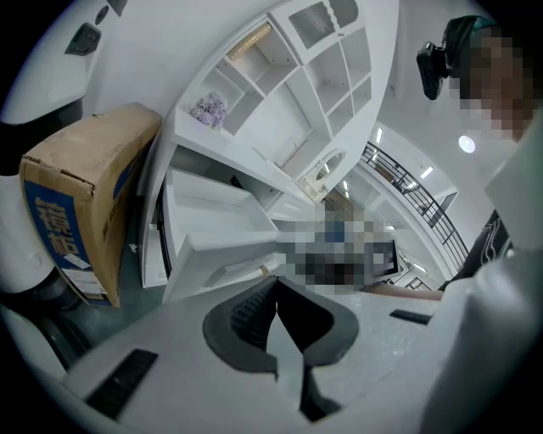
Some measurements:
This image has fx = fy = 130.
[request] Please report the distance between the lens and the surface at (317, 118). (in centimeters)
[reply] 79.4 cm
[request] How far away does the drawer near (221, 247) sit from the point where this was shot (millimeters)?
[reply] 106 mm
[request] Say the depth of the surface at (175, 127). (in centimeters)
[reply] 17.4 cm
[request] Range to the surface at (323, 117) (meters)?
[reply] 0.725 m
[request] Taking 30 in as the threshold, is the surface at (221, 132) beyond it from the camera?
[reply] nope
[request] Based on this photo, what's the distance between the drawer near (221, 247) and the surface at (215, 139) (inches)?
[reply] 13.1 in
